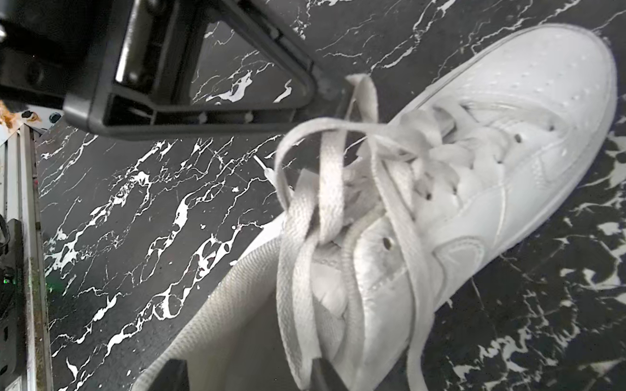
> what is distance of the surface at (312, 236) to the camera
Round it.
Around 12 centimetres.
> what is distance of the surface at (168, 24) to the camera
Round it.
Around 10 centimetres.
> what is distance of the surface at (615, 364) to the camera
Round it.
Around 18 centimetres.
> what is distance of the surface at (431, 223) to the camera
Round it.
Around 13 centimetres.
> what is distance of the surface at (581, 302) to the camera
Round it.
Around 19 centimetres.
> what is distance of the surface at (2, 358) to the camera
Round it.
Around 26 centimetres.
